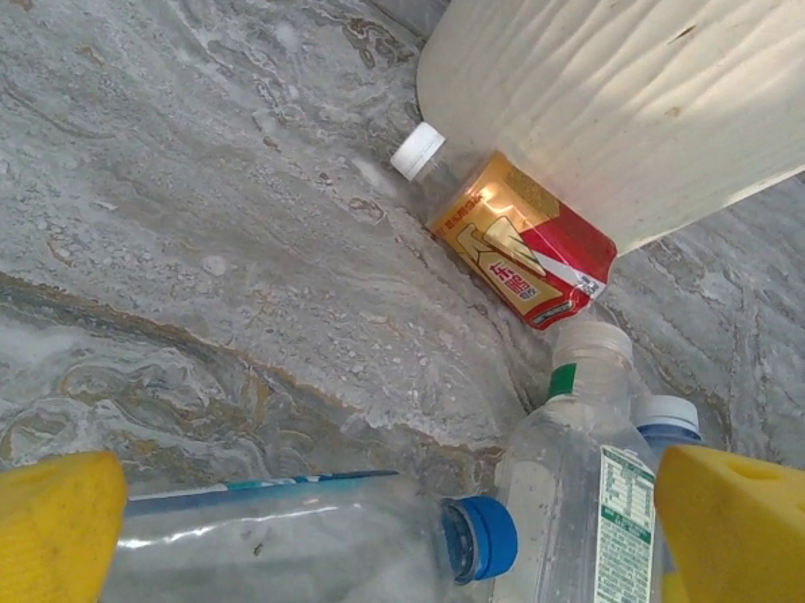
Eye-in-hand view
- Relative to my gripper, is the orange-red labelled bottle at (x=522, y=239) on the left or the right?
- Easy: right.
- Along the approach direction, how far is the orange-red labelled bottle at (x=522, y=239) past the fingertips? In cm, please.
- 18.9 centimetres more.
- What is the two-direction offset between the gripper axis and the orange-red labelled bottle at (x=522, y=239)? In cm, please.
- You'd move 7.0 centimetres right and 2.8 centimetres down.
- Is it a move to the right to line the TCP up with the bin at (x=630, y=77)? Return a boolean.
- true
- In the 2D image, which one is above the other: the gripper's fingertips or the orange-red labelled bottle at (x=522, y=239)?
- The orange-red labelled bottle at (x=522, y=239) appears above the gripper's fingertips in the 2D image.
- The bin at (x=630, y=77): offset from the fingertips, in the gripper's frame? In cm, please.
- Shift 11.2 centimetres right, 5.2 centimetres up and 19.1 centimetres forward.
